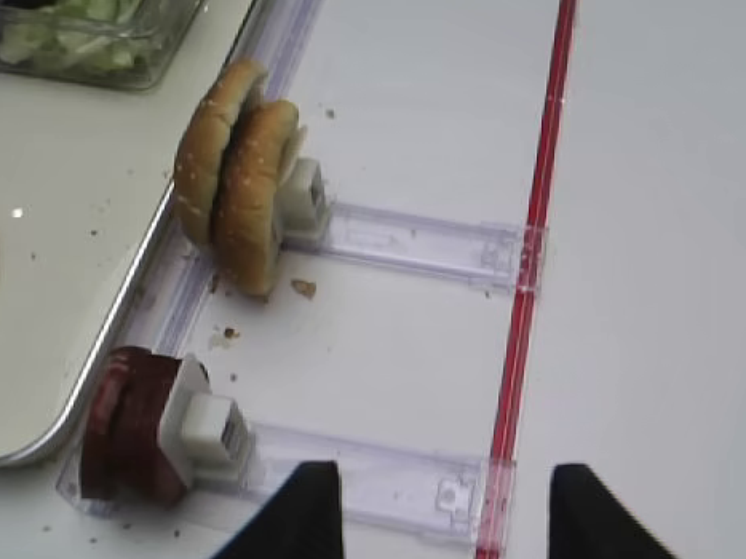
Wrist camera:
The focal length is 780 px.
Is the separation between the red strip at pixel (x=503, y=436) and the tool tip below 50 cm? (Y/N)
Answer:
Y.
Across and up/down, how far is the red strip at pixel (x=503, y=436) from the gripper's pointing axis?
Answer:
Right by 2.7 cm, then down by 11.1 cm.
